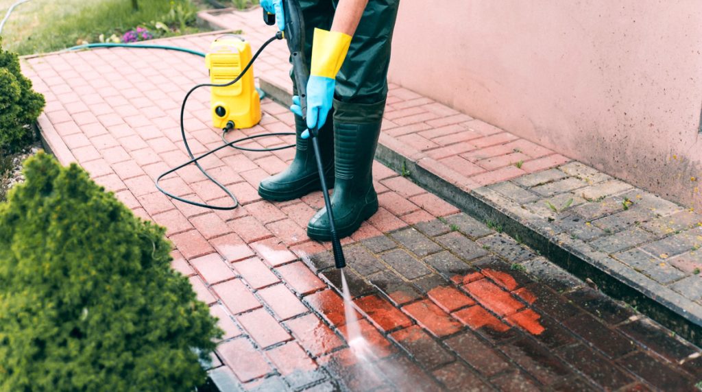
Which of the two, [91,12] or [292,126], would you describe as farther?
[91,12]

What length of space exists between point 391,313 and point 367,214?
87 cm

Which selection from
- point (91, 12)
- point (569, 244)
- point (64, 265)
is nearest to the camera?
point (64, 265)

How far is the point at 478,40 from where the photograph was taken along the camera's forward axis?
4.62 m

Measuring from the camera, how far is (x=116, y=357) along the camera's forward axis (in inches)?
79.2

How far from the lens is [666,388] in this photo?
248 cm

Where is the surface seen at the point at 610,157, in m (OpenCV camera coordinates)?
(1.44, -0.21, 3.92)

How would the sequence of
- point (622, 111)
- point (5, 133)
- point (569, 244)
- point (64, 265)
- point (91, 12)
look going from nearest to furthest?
point (64, 265)
point (569, 244)
point (622, 111)
point (5, 133)
point (91, 12)

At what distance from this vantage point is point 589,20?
385cm

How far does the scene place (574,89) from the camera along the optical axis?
405cm

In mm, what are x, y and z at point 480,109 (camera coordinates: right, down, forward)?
(872, -585, 4762)

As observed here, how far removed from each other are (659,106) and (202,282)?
243cm

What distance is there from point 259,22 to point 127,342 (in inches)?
234

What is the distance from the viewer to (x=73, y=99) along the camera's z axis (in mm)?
5484

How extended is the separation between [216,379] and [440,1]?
10.8 feet

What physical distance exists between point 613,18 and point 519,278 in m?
1.54

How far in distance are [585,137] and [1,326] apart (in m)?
3.17

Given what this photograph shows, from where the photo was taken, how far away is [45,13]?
8.40m

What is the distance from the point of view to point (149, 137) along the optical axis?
15.7 ft

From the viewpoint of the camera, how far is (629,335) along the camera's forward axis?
2.77 m

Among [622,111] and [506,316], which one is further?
[622,111]

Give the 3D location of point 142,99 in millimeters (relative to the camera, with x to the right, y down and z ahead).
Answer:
(-1621, -748, 5477)
